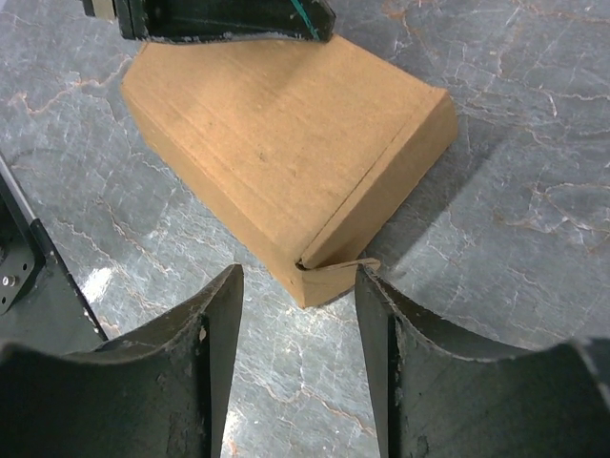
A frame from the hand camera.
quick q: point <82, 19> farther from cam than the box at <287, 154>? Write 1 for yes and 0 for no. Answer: 1
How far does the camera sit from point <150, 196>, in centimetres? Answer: 28.4 centimetres
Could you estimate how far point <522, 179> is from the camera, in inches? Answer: 6.8 inches
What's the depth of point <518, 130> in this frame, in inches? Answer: 6.9 inches
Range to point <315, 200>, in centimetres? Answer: 15.9 centimetres
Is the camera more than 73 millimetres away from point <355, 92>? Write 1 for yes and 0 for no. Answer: 1
